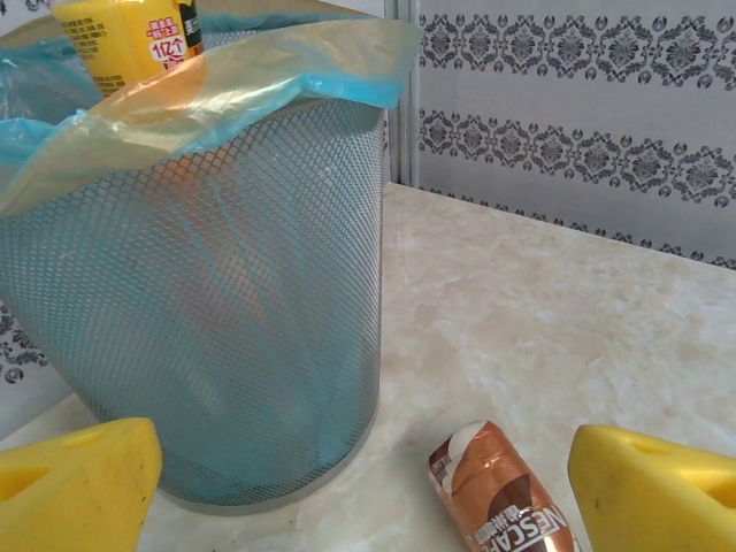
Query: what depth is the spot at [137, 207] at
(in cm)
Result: Roughly 16.7 centimetres
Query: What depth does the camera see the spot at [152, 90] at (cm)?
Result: Roughly 13.5 centimetres
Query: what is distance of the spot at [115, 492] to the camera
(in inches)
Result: Roughly 3.1 inches
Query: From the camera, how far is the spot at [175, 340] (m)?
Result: Roughly 0.217 metres
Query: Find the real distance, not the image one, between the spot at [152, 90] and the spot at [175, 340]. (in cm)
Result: Roughly 12.2 centimetres
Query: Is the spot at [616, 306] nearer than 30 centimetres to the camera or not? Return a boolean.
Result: False
